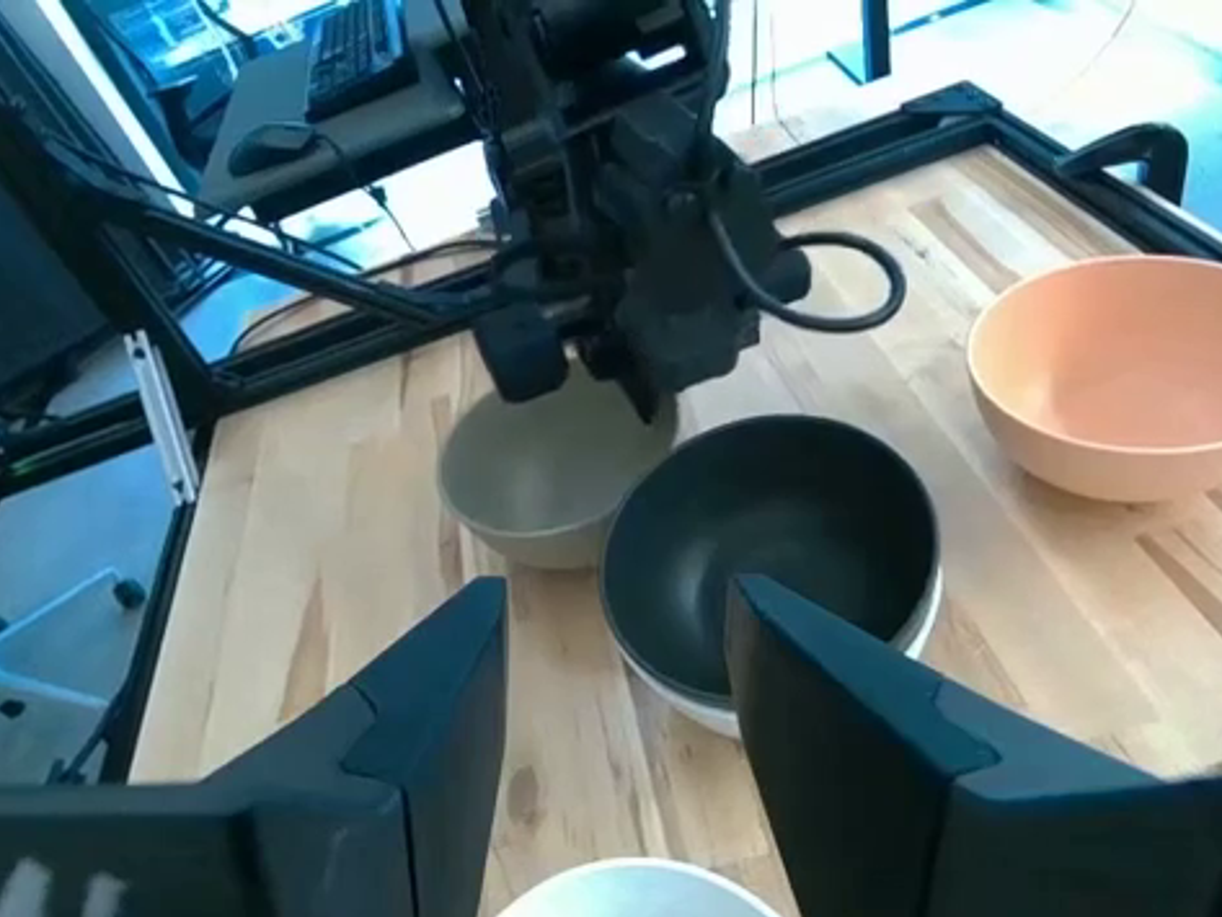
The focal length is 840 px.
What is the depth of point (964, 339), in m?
0.557
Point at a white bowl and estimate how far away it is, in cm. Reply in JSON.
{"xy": [616, 892], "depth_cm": 31.9}
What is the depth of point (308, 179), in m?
1.028
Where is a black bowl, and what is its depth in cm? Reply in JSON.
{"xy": [781, 499], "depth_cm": 44.4}
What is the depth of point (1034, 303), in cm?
46.7
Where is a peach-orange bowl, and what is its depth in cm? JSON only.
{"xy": [1148, 357], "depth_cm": 45.9}
